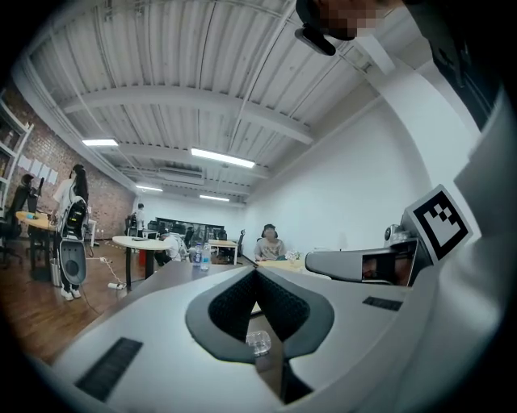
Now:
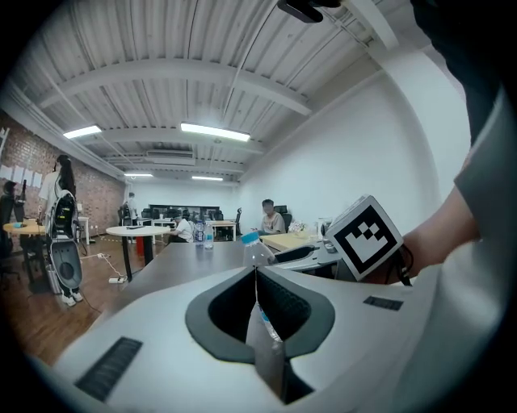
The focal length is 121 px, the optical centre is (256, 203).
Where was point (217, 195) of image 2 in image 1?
[223, 215]
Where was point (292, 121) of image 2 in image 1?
[296, 149]
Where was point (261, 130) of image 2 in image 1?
[266, 156]
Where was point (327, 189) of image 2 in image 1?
[327, 216]
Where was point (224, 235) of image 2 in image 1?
[226, 256]
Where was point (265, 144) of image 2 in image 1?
[270, 169]
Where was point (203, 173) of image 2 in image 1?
[211, 192]
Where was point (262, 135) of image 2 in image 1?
[267, 160]
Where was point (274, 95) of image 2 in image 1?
[277, 126]
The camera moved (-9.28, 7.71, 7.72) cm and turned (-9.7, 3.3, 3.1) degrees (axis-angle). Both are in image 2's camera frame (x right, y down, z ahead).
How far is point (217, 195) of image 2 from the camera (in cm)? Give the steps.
Same point in image 1: (223, 215)
Lens distortion: small
With the camera's turn undone = (223, 215) rotated by (9.7, -3.3, -3.1) degrees = (216, 196)
Parallax in x = 216 - 217 = -1 px, too small to triangulate
Depth: about 516.9 cm
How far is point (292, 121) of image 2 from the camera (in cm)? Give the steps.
Same point in image 1: (296, 149)
Lens distortion: too large to triangulate
Depth: about 223.3 cm
